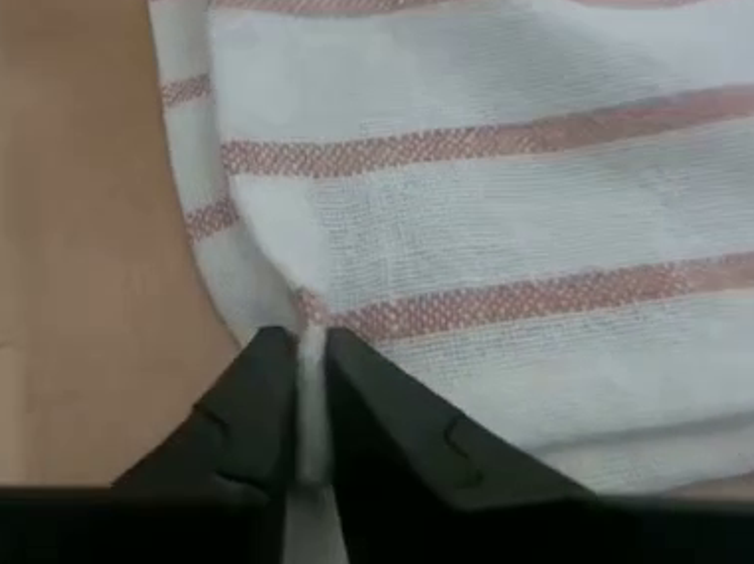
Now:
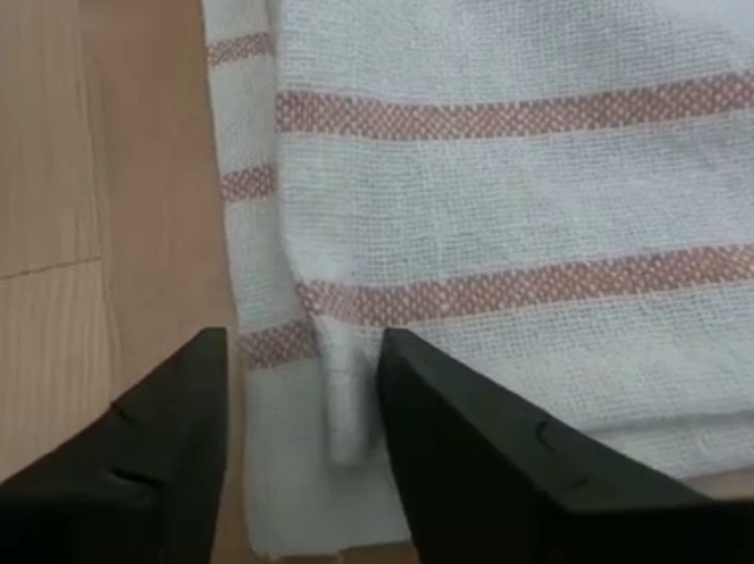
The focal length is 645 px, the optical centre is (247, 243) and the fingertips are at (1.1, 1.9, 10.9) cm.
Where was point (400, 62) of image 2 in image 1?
[341, 97]
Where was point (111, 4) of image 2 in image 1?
[45, 72]
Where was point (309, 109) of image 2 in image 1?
[251, 154]
